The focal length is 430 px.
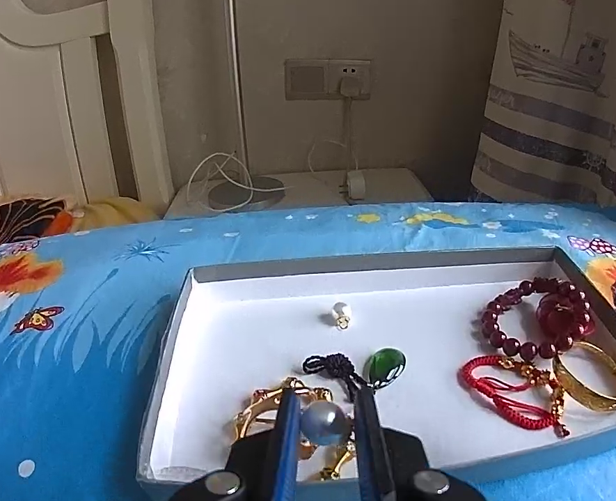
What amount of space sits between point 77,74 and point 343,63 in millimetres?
558

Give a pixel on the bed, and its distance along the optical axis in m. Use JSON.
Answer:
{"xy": [107, 284], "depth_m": 0.334}

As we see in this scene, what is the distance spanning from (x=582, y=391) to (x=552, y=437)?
32mm

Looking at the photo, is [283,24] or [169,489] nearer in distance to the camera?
[169,489]

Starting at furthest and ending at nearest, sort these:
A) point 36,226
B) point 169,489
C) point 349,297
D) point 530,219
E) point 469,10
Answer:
point 469,10
point 36,226
point 530,219
point 349,297
point 169,489

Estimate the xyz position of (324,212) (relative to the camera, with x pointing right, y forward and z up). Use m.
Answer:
(0.016, 0.428, 0.038)

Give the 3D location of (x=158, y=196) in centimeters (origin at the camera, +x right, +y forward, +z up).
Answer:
(-32.3, 88.6, 12.2)

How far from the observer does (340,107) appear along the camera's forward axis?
2.909ft

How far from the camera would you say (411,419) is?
21.8 cm

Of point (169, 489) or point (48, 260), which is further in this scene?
point (48, 260)

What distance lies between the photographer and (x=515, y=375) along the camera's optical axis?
0.237 meters

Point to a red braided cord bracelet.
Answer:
(502,404)

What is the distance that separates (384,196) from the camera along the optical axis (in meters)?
0.821

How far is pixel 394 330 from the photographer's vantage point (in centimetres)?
28.1

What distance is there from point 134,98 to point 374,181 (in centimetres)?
52.2

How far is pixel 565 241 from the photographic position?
378 millimetres

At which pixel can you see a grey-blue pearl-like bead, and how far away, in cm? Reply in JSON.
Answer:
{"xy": [324, 425], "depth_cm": 11.0}

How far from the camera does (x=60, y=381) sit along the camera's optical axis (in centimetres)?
24.9

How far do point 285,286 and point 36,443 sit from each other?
20.5 centimetres

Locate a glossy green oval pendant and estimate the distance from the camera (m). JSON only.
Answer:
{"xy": [385, 366], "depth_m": 0.246}

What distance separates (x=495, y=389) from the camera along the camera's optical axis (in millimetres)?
227

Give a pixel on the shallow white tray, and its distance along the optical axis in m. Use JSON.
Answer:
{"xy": [260, 291], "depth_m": 0.311}
